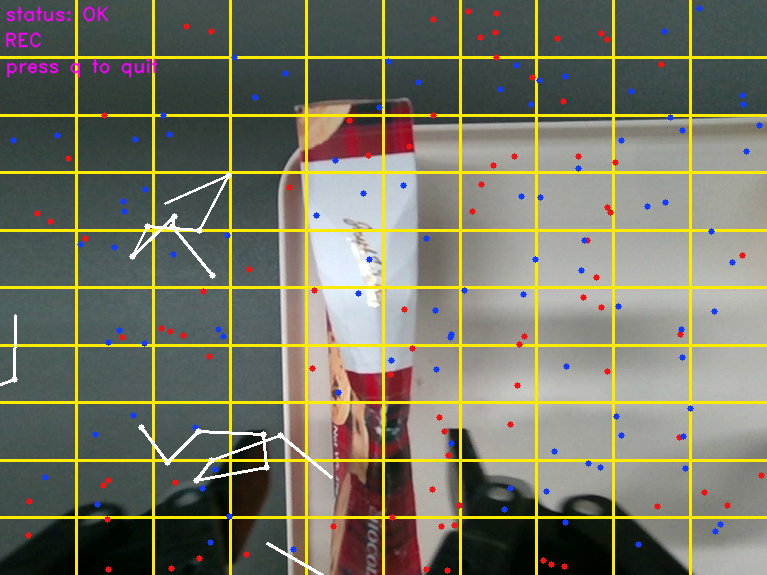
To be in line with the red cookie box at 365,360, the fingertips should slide 0.005m to the right.
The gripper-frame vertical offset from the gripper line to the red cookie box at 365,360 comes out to 0.031m up.
